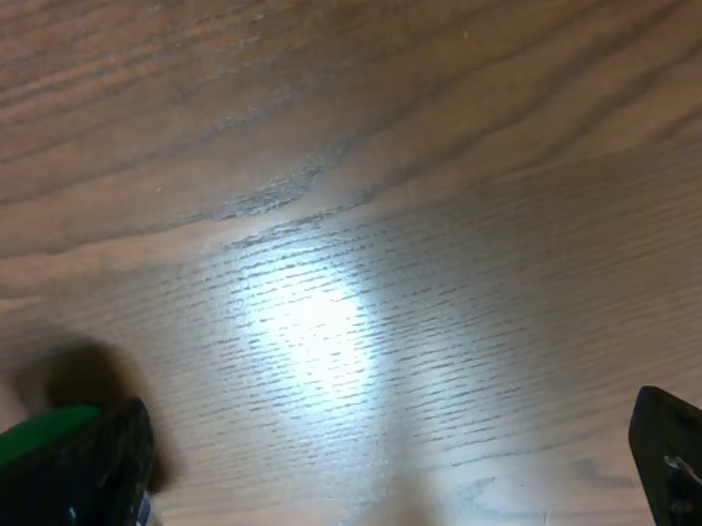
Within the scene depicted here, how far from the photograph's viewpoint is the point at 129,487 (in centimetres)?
9.2

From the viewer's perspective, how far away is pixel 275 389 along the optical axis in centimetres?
25.2

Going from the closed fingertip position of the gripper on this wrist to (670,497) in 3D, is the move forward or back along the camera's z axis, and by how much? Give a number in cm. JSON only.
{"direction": "back", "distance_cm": 1.9}

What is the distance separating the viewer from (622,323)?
22.7cm

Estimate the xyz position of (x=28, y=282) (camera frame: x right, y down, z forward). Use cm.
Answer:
(-14.9, 0.9, 22.9)

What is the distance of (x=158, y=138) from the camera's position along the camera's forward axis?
0.20 metres

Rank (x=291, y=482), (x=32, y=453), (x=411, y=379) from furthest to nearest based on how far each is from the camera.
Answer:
(x=291, y=482)
(x=411, y=379)
(x=32, y=453)

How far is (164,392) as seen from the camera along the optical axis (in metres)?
0.26

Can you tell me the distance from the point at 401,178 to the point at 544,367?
0.13m

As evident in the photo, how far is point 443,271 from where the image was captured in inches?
8.58

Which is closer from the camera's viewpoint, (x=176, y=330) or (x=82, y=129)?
(x=82, y=129)

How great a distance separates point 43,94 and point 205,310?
0.11 meters

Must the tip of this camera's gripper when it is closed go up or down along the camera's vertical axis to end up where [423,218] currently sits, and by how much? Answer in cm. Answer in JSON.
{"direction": "up", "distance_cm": 5.4}

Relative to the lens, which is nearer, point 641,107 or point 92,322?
point 641,107

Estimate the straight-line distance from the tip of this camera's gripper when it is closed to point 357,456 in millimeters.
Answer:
193

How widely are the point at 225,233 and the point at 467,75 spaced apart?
0.398ft

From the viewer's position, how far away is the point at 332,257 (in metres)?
0.22

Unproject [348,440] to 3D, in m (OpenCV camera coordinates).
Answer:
(-0.001, 0.100, 0.267)

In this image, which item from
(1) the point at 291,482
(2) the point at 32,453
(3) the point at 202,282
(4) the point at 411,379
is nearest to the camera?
(2) the point at 32,453

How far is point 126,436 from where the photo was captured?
0.298 ft

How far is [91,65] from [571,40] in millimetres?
183

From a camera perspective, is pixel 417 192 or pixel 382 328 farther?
pixel 382 328

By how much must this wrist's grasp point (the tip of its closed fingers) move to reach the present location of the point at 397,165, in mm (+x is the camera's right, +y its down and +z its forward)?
(13, -75, 103)

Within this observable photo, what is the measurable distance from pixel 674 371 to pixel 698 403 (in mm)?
30

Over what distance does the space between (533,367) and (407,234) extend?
101mm

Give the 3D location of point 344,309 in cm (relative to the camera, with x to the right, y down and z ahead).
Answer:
(-0.3, 2.2, 22.9)

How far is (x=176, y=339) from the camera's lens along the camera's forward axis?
9.45 inches
